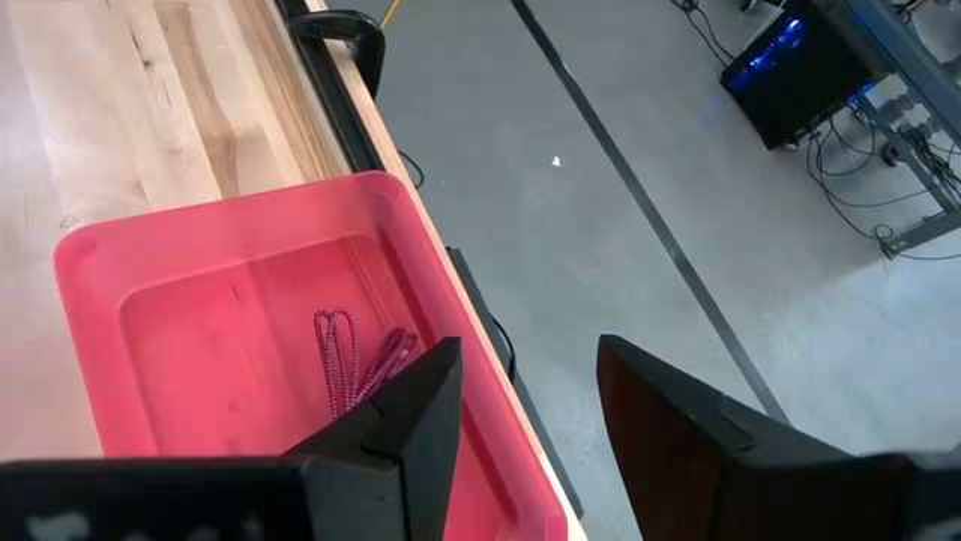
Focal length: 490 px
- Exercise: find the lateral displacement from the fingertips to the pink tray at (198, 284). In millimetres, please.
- 197 millimeters left, approximately.
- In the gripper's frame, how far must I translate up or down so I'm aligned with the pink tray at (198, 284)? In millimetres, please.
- Move 61 millimeters down.
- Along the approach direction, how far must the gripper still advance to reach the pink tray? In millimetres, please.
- Still 193 millimeters.
